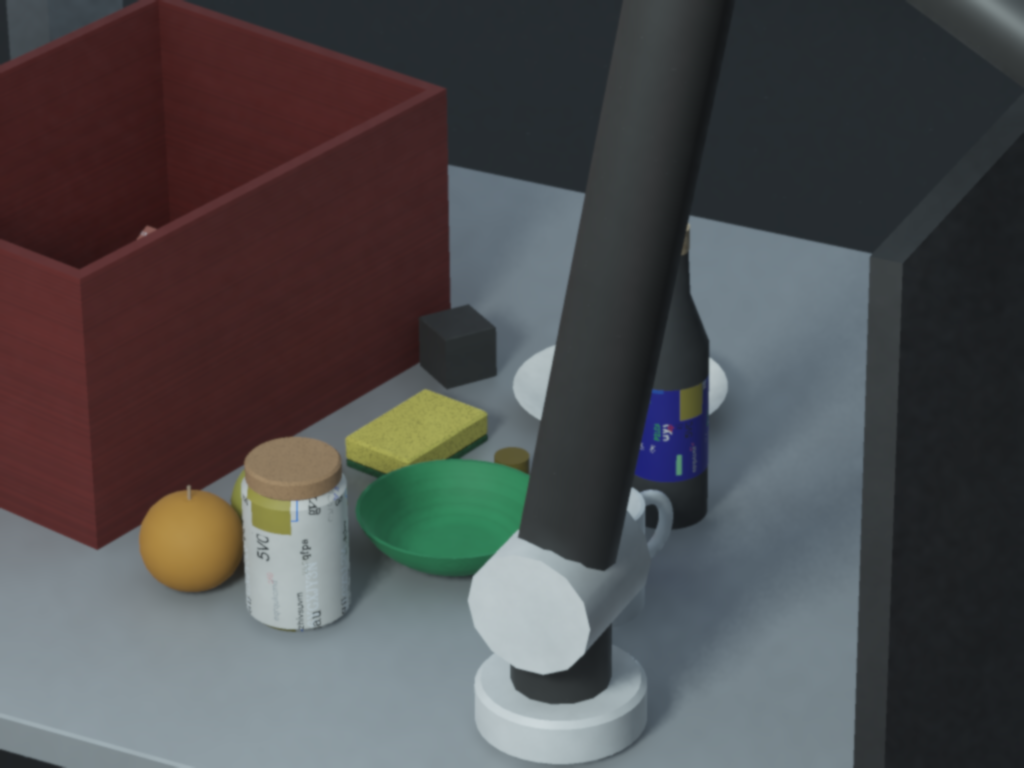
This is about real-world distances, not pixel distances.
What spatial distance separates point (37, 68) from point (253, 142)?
0.189 meters

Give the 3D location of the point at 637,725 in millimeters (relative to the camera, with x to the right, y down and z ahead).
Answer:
(84, 228, 2892)

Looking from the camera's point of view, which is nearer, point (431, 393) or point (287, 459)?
point (287, 459)

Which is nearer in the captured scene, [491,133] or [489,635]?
[489,635]

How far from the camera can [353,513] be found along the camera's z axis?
10.399 feet

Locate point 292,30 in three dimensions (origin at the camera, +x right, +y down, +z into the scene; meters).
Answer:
(-0.277, -0.445, 5.462)

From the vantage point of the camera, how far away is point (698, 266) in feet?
11.522

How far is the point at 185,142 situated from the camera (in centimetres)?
349.2

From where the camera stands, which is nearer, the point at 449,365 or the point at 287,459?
the point at 287,459

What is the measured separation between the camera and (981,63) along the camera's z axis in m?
5.352

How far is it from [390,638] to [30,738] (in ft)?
0.863

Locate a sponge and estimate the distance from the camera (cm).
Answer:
(417, 434), 322.0 cm

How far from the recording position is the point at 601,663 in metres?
2.878

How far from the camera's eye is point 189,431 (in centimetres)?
317.1

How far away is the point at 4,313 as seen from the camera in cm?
309.1

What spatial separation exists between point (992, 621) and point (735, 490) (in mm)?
480

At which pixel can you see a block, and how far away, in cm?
(457, 346), 332.0 cm

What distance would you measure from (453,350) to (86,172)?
0.348m

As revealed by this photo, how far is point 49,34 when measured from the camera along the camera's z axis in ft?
15.104
